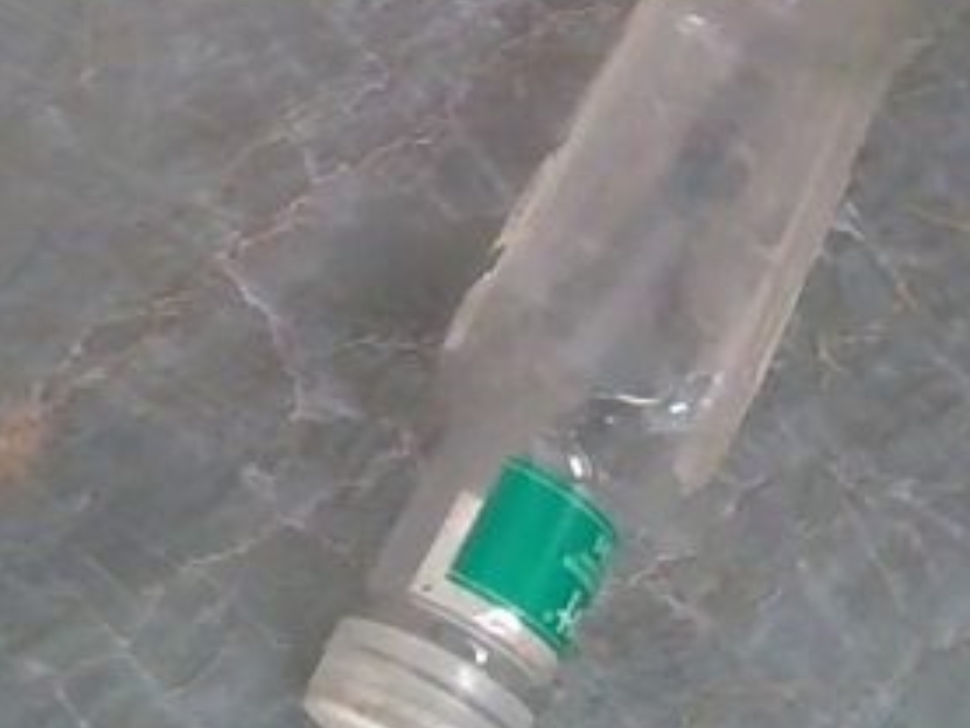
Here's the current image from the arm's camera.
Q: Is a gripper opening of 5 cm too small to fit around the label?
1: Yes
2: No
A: 2
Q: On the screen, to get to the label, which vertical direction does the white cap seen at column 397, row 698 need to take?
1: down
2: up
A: 2
